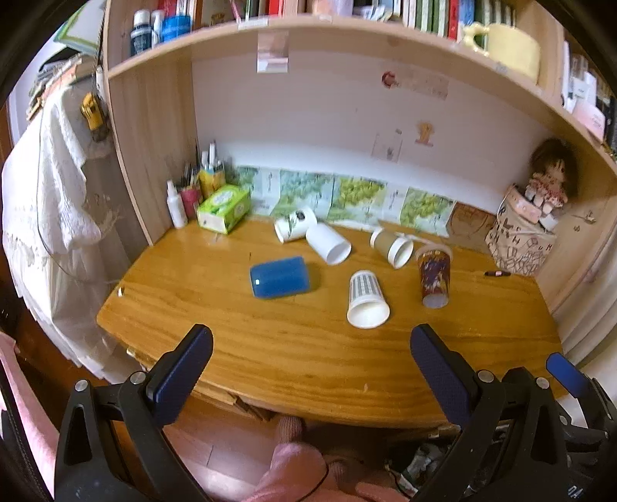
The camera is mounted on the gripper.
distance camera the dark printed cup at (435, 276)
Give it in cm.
around 40.8 centimetres
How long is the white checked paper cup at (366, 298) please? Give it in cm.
around 10.2 centimetres
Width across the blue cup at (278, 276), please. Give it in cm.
around 6.3 centimetres
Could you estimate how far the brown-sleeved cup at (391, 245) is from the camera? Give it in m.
around 0.478 metres
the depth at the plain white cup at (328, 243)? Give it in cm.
around 47.6 centimetres
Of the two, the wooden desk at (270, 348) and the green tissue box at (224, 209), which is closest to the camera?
the wooden desk
